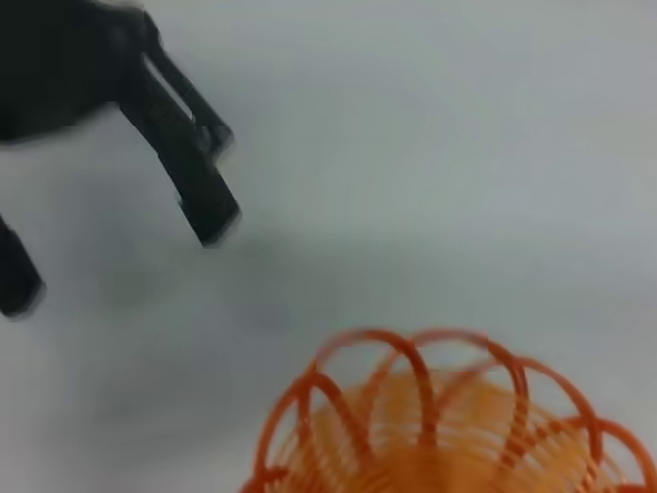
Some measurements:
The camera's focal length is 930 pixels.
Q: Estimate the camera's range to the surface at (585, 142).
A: Around 44.0 cm.
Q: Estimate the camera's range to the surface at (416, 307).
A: Around 35.7 cm.
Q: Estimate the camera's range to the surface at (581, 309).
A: Around 36.3 cm.
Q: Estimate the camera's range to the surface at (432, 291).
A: Around 36.5 cm.
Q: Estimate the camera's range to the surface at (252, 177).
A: Around 40.5 cm.
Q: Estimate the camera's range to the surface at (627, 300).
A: Around 36.9 cm.
